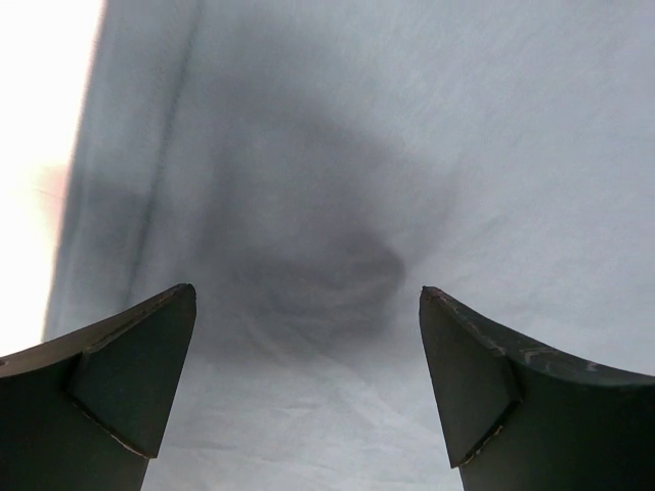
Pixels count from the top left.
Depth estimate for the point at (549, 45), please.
Around 139 millimeters.

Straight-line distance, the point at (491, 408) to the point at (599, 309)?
Around 146 millimeters.

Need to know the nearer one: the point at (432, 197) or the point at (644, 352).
The point at (432, 197).

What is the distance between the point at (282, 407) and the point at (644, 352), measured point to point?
Around 190 millimeters.

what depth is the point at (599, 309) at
Around 193 millimeters.

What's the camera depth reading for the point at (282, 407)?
Around 199 millimeters.

